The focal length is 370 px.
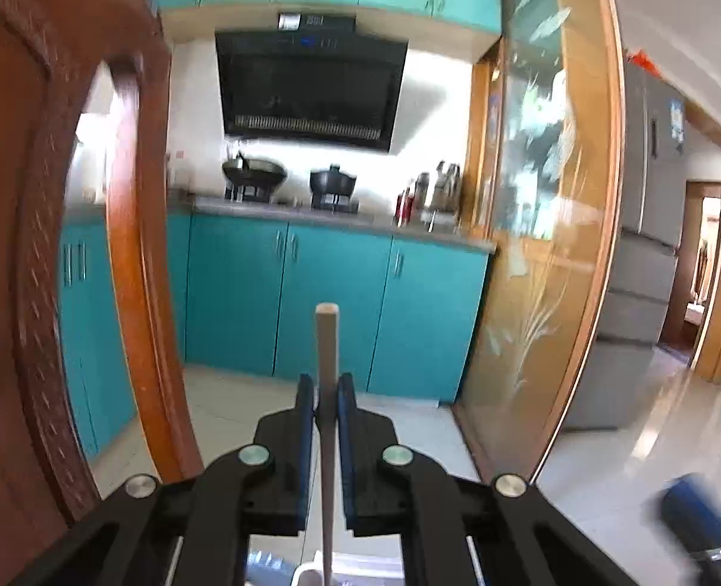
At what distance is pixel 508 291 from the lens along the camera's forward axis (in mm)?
1323

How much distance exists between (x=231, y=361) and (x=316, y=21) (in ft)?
5.446

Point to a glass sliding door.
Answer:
(547,207)

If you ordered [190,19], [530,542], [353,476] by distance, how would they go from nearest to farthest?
[530,542] → [353,476] → [190,19]

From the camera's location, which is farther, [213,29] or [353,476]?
[213,29]

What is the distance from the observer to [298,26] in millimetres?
1400

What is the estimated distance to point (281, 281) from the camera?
146.6 cm

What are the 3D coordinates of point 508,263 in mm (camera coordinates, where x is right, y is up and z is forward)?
(582, 115, 1348)

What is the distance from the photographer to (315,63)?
1454mm

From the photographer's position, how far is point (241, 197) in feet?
5.138

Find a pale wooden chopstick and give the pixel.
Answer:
(327,345)

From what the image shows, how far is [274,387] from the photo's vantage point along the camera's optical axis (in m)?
1.597

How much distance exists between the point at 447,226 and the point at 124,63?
1782 millimetres

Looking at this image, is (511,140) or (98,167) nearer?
(98,167)

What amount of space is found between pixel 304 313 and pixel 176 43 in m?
1.777

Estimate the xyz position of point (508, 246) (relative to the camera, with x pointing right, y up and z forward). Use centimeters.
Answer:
(59.4, 18.3, 137.2)

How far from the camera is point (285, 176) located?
1625mm

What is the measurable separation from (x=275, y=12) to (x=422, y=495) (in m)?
1.938

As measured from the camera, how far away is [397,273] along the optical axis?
1480 millimetres
